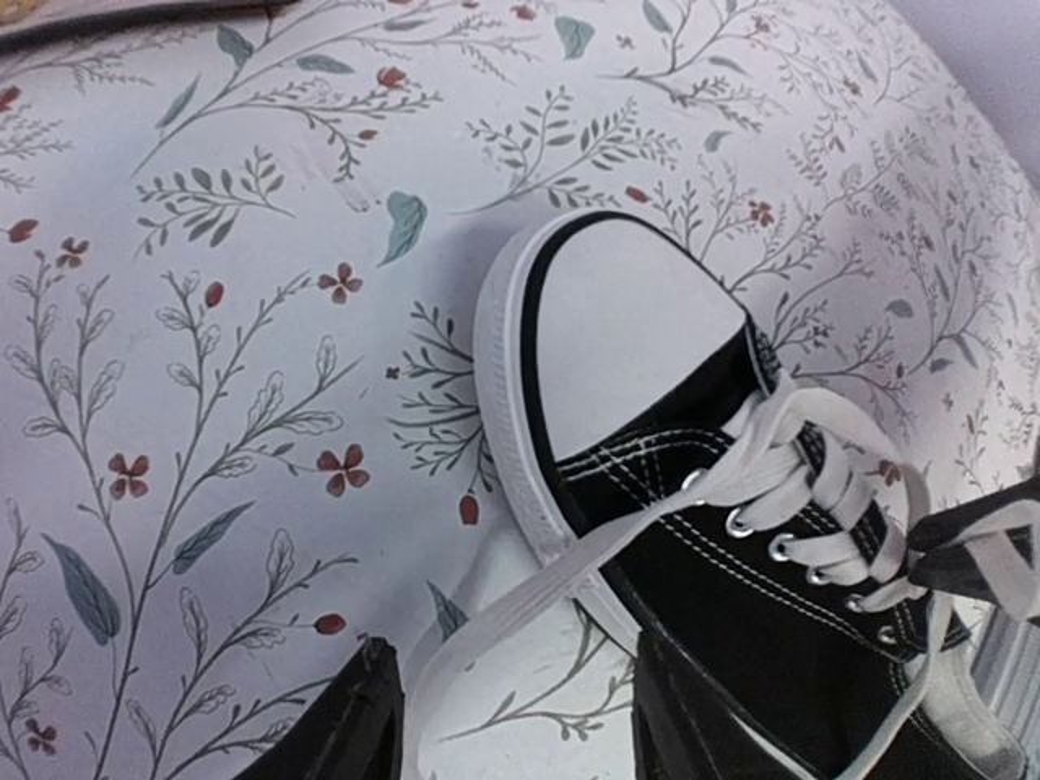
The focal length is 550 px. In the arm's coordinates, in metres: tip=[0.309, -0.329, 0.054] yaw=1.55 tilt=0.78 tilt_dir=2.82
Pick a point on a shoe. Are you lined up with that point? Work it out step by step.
Shoe: pixel (684, 491)
Spot straight below the gripper: (465, 625)
Gap right in the image ≈ 0.042 m
Gap up in the image ≈ 0.034 m
Image right, in the arm's axes = (cos(yaw), sin(yaw)) = (cos(1.55), sin(1.55)) = (0.021, 1.000)
Image up, in the arm's axes = (-sin(yaw), cos(yaw)) = (-1.000, 0.021)
Move = gap right · image right + gap up · image up = 0.042 · (0.021, 1.000) + 0.034 · (-1.000, 0.021) = (-0.033, 0.043) m
New position = tip + move = (0.309, -0.329) + (-0.033, 0.043) = (0.276, -0.286) m
Distance to move = √((-0.033)² + 0.043²) = 0.054 m
Lined up (within 0.02 m)? 0.054 ≥ 0.02, so no
